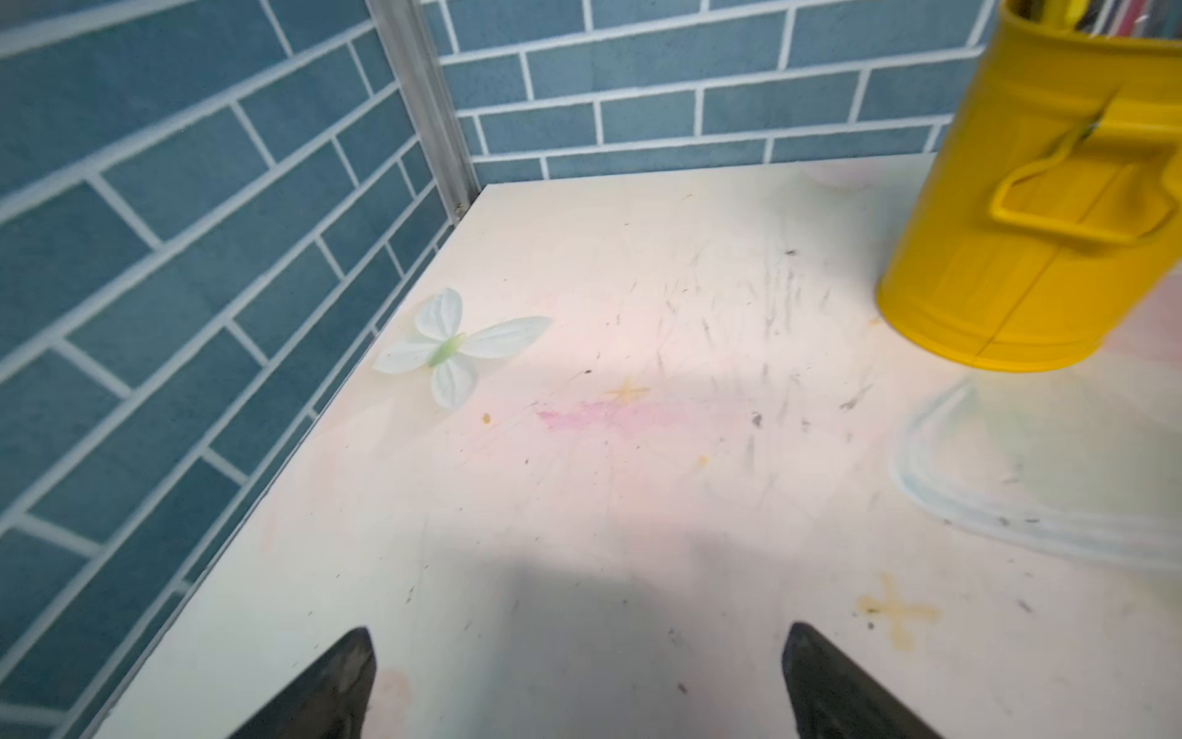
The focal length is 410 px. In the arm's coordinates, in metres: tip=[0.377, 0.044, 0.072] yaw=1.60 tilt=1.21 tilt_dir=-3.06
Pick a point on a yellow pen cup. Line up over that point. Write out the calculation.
Yellow pen cup: at (1024, 224)
Spot straight below the gripper: (605, 688)
Error right in the picture ~ 0.163 m
Error up in the picture ~ 0.115 m
Picture right, in the arm's axes = (cos(yaw), sin(yaw)) = (cos(1.60), sin(1.60)) = (-0.029, 1.000)
Picture up, in the arm's axes = (-sin(yaw), cos(yaw)) = (-1.000, -0.029)
Move = error right * picture right + error up * picture up = 0.163 * (-0.029, 1.000) + 0.115 * (-1.000, -0.029) = (-0.120, 0.160) m
New position = tip + move = (0.377, 0.044) + (-0.120, 0.160) = (0.257, 0.204) m
Distance to move = sqrt((-0.120)**2 + 0.160**2) = 0.200 m
Already lined up (within 0.02 m)? 0.200 >= 0.02, so no
